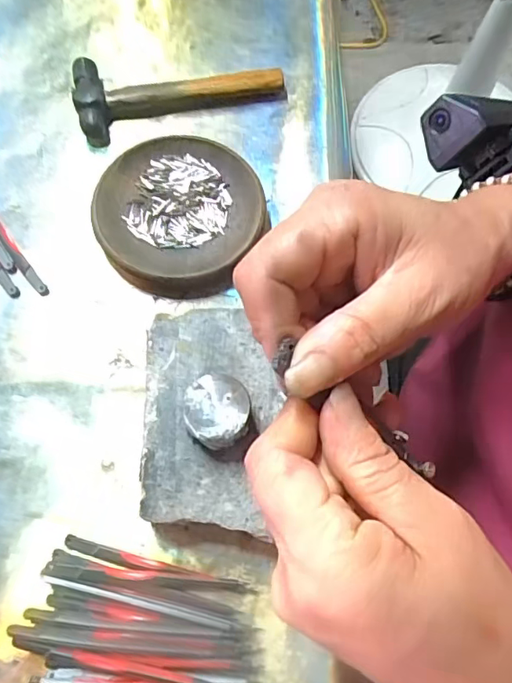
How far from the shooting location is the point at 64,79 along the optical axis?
0.397 metres

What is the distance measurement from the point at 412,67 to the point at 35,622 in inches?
46.09

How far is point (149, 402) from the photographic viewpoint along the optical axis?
280 mm

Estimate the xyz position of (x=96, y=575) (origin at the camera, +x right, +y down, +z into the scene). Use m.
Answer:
(-0.087, 0.127, 0.278)

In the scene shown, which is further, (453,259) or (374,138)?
(374,138)

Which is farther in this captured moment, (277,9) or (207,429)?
(277,9)

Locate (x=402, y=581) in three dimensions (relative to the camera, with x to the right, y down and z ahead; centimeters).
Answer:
(4.1, 6.7, 14.2)

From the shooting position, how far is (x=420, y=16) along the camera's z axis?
1.200m

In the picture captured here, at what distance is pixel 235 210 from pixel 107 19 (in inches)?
8.36

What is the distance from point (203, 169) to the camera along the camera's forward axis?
1.189ft

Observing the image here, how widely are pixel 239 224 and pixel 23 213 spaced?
5.90 inches

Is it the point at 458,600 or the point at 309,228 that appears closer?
the point at 458,600

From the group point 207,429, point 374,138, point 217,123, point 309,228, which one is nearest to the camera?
point 309,228

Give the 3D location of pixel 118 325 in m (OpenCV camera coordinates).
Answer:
(-0.089, -0.010, 0.333)

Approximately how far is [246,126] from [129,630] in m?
0.341

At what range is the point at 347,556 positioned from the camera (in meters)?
0.143

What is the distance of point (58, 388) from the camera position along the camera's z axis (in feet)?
1.042

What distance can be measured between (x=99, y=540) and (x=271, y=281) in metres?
0.202

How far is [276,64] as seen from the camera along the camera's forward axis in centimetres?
40.6

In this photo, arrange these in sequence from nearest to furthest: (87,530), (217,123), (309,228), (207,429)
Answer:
(309,228) < (207,429) < (87,530) < (217,123)

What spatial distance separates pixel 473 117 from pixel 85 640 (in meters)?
0.322

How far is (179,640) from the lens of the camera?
0.266 meters

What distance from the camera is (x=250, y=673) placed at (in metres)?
0.268
